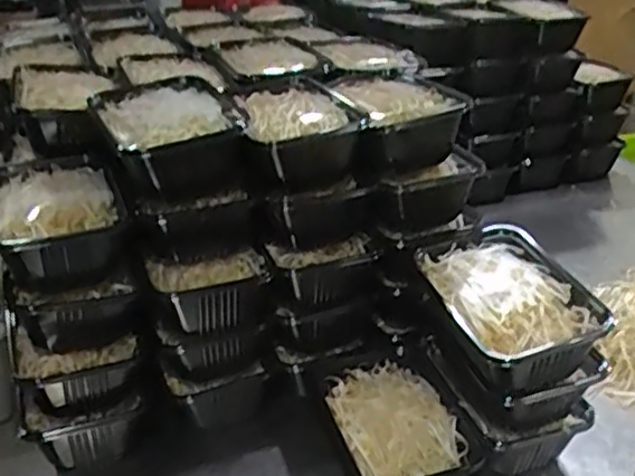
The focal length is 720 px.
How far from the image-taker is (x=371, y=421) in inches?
26.39

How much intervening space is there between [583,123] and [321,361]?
2.499 feet

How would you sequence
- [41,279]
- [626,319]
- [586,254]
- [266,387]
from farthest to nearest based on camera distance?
[586,254], [626,319], [266,387], [41,279]

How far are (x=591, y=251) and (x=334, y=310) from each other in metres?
0.555

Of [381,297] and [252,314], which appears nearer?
[252,314]

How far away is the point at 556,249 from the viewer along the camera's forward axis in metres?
1.113

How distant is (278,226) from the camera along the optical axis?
687 millimetres

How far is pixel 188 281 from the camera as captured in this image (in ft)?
2.207

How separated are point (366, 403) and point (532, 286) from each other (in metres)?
0.193

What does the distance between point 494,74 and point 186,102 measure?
61.4 centimetres

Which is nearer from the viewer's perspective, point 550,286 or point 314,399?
point 550,286

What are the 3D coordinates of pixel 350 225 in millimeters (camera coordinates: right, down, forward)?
(33, -13, 723)

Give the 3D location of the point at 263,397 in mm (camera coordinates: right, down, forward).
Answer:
(-58, 170, 767)

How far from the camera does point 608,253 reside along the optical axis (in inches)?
43.95

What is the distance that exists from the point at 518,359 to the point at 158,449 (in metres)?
0.395

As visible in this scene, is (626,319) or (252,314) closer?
(252,314)

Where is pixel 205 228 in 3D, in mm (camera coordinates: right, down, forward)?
(-104, -9, 666)

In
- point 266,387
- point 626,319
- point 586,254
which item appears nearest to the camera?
point 266,387

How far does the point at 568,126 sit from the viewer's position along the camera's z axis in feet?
4.103

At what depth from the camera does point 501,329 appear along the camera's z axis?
605mm

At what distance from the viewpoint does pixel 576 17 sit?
117.4cm

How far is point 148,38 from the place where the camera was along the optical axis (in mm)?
955

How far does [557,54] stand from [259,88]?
0.631m
